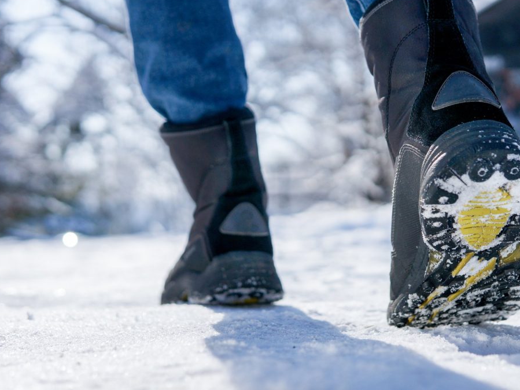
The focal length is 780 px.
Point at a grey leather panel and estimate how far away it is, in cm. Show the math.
Location: (463, 91)
Edge pixels: (436, 92), (491, 91)
Size in pixels = √((491 - 436)² + (92 - 91)²) = 55 px
Actual size ≈ 4.1 cm
Distance = focal length · actual size / size in pixels = 780 · 4.1 / 55 = 58.1 cm
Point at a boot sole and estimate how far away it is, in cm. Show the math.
Location: (475, 227)
Edge pixels: (453, 323), (498, 122)
Size in pixels = √((498 - 453)² + (323 - 122)²) = 206 px
Actual size ≈ 14.4 cm
Distance = focal length · actual size / size in pixels = 780 · 14.4 / 206 = 54.5 cm
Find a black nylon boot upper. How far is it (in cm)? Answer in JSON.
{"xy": [423, 92], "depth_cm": 59.0}
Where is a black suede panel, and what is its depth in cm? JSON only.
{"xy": [442, 67], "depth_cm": 59.3}
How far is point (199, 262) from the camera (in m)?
0.789
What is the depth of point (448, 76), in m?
0.587
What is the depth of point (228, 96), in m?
0.793
